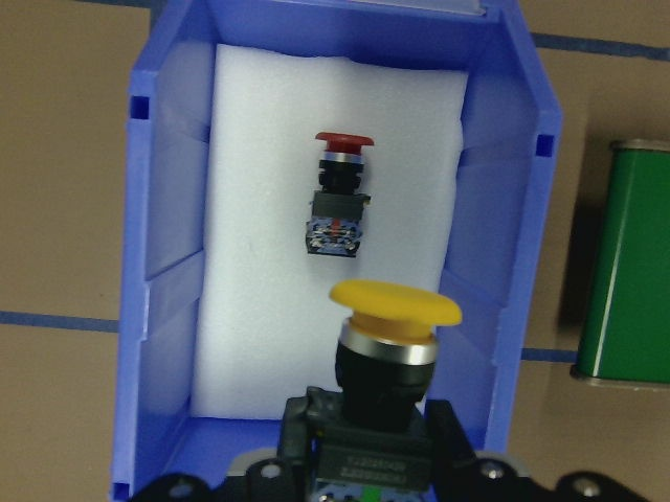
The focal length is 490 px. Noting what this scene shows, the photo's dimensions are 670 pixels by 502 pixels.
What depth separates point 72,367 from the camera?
0.37 m

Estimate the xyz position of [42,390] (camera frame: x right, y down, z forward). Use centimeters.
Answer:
(-22.5, 10.5, 36.9)

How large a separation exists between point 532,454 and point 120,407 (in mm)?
323

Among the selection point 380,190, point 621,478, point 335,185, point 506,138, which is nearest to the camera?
point 506,138

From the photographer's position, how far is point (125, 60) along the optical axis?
33.5 cm

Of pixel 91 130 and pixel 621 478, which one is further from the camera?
pixel 621 478

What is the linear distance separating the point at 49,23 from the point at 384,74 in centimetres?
23.5

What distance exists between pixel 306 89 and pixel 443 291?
160 mm

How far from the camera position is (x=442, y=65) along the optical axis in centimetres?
31.2

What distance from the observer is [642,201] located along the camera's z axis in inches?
12.13

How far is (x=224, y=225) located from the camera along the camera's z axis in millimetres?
325

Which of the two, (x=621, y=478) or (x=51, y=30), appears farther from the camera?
(x=621, y=478)

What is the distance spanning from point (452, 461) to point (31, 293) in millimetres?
350

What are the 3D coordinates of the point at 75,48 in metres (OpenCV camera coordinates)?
(-0.182, -0.143, 0.337)

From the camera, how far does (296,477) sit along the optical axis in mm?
118

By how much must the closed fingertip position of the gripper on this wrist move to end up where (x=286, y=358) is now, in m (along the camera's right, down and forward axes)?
(-0.048, 0.016, 0.179)

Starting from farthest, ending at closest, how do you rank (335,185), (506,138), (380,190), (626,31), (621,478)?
(621,478), (626,31), (380,190), (335,185), (506,138)

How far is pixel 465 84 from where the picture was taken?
0.32 meters

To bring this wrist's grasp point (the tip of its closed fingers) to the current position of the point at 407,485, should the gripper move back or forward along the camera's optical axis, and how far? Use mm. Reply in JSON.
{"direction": "back", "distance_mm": 24}

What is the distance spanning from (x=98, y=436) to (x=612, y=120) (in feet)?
1.51

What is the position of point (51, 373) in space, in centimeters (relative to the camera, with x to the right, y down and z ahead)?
(-21.7, 9.2, 36.7)

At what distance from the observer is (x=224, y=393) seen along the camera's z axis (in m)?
0.34

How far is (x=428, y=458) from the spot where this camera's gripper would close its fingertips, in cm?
2.8

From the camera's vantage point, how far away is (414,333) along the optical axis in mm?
148

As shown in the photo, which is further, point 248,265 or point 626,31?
point 626,31

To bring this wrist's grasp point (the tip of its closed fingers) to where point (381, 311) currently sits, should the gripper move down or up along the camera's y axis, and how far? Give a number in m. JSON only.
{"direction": "up", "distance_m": 0.040}
